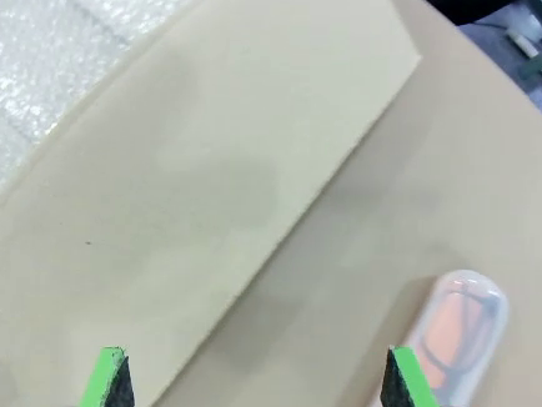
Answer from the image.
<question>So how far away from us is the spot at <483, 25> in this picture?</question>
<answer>1.603 metres</answer>
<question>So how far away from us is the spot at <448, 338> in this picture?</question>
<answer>0.300 metres</answer>
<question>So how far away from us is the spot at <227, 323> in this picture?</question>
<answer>0.270 metres</answer>
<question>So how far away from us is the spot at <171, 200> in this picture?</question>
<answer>0.209 metres</answer>
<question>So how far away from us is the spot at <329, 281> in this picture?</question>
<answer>0.290 metres</answer>
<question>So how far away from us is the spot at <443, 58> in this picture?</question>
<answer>0.353 metres</answer>
